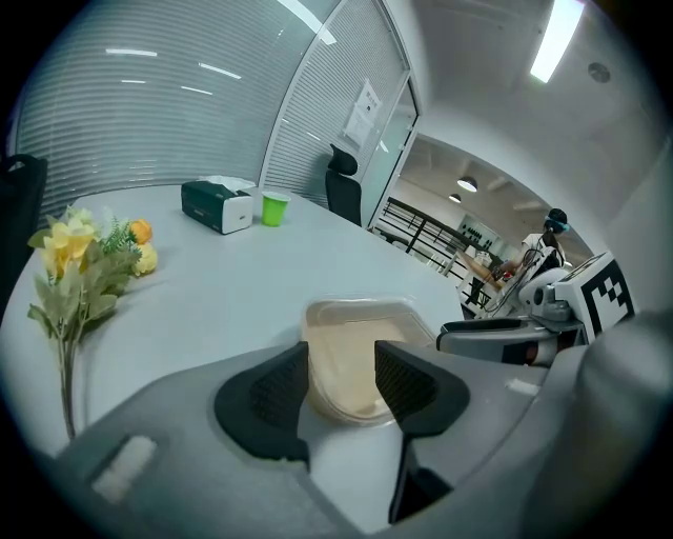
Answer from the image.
* **farther from viewpoint the spot at (189, 274) vs the spot at (406, 200):** the spot at (406, 200)
* **the spot at (386, 242) distance from viewpoint:** 65 centimeters
* **the spot at (370, 268) depth from viewpoint:** 38 centimeters
* **estimated depth of the spot at (342, 162):** 94 centimeters
* **the spot at (452, 220) camera depth:** 343 centimeters
* **lens-to-spot at (384, 154) distance:** 161 centimeters
* **spatial distance the spot at (406, 200) to the spot at (452, 220):** 130 centimeters
